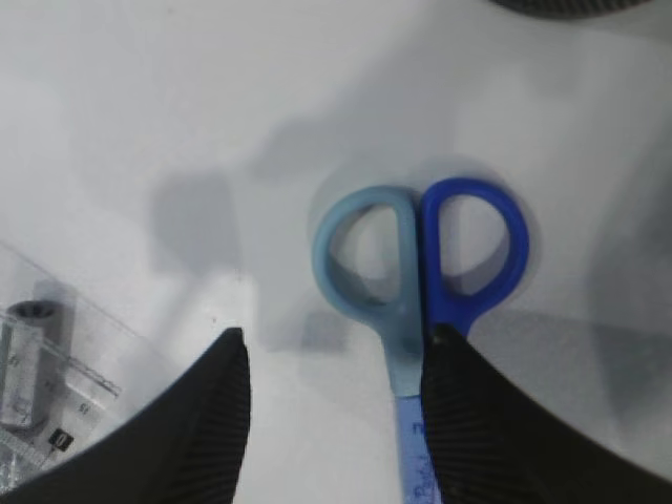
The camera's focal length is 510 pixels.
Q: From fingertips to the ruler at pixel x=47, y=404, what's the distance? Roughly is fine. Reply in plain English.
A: The distance separating the ruler at pixel x=47, y=404 from the fingertips is 7 centimetres.
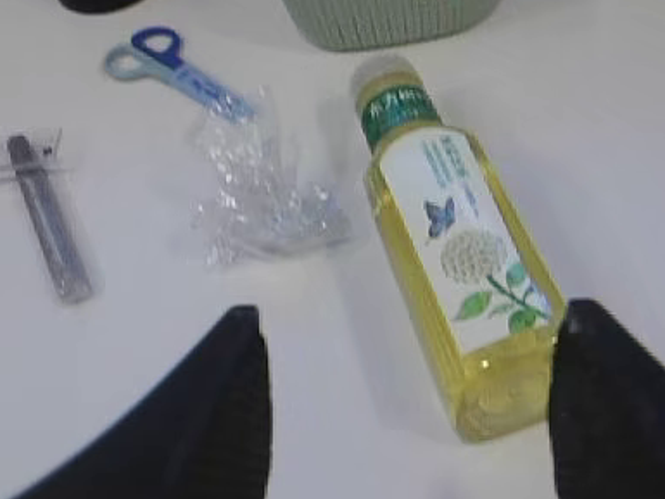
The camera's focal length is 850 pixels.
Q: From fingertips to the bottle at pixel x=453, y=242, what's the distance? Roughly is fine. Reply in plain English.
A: The distance separating the bottle at pixel x=453, y=242 from the fingertips is 24 centimetres.
